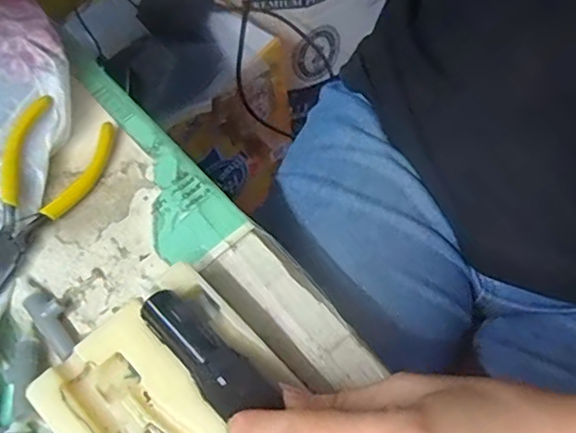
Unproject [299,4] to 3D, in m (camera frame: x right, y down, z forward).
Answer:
(0.018, -0.318, 0.826)

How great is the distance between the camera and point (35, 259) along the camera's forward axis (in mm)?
287

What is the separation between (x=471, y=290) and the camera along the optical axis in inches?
14.56

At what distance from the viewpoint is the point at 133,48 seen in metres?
0.734

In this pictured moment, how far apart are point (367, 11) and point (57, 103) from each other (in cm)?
72.9

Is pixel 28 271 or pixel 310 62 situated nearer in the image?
pixel 28 271

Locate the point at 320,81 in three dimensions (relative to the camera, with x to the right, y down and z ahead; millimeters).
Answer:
(60, -243, 985)

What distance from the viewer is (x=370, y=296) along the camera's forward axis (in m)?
0.311

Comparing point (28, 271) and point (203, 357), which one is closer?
point (203, 357)

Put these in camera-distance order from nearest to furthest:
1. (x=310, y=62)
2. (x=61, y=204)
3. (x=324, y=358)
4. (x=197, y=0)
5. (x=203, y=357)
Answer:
(x=203, y=357) → (x=324, y=358) → (x=61, y=204) → (x=197, y=0) → (x=310, y=62)

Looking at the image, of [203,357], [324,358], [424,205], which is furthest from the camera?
[424,205]

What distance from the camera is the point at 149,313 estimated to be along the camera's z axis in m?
0.241

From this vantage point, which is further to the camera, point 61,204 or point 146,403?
point 61,204

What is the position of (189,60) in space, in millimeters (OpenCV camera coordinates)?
(-127, -201, 717)

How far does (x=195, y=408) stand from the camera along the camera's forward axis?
0.234 metres

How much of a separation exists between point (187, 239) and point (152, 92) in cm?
45.2

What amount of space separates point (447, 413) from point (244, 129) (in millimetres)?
635

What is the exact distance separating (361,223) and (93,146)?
0.163m

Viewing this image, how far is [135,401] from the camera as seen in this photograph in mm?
235

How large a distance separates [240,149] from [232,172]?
49mm

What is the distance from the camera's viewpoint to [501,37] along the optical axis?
0.780ft

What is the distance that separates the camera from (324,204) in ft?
1.125

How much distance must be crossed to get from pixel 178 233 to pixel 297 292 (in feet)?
0.235
